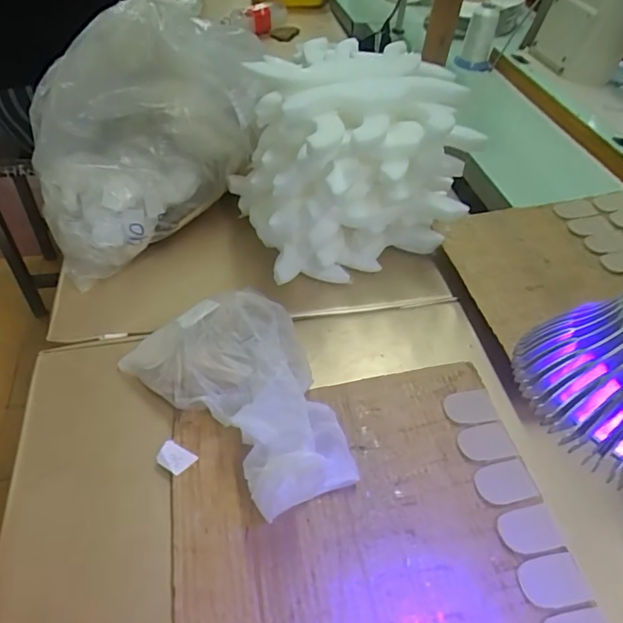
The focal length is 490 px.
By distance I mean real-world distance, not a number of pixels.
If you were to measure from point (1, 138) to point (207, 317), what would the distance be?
82.6 centimetres

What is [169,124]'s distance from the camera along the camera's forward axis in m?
0.535

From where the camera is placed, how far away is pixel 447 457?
0.418 m

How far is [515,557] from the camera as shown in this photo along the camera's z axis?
14.36 inches

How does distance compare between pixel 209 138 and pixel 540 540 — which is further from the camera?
pixel 209 138

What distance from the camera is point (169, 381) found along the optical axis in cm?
43.3

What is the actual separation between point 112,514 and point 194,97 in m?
0.429

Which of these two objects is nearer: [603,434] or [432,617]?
[603,434]

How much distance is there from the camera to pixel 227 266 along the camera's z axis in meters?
0.585

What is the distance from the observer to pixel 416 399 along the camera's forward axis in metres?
0.453

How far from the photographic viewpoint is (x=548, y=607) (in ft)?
1.123

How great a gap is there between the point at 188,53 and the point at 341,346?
33.5 cm

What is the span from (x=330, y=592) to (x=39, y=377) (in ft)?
1.032

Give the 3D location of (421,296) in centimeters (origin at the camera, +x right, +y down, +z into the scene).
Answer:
(12.5, -1.7, 56.0)

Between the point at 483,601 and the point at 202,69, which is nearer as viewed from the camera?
the point at 483,601

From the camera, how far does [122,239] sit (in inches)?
21.13

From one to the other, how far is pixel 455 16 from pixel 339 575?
32.07 inches

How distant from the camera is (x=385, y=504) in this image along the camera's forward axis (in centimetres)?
38.8

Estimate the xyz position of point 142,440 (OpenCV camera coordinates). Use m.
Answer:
(-0.145, 0.110, 0.422)

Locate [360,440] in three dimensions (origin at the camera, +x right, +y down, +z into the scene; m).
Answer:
(0.042, 0.111, 0.423)

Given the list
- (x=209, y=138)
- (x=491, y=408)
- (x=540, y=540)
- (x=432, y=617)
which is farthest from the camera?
(x=209, y=138)

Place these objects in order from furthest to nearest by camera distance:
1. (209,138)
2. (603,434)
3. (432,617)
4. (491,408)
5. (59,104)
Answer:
(209,138)
(59,104)
(491,408)
(432,617)
(603,434)

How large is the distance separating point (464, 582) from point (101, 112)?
0.556m
